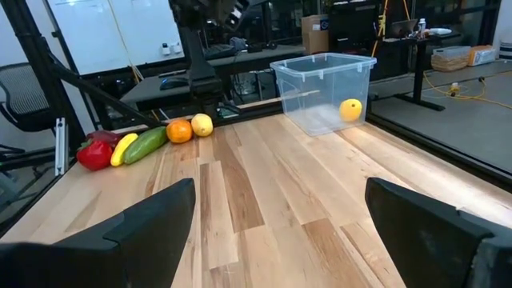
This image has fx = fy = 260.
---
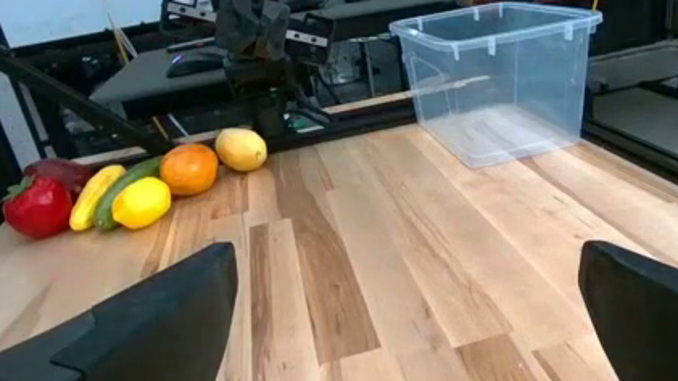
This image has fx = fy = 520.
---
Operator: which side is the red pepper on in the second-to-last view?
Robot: left
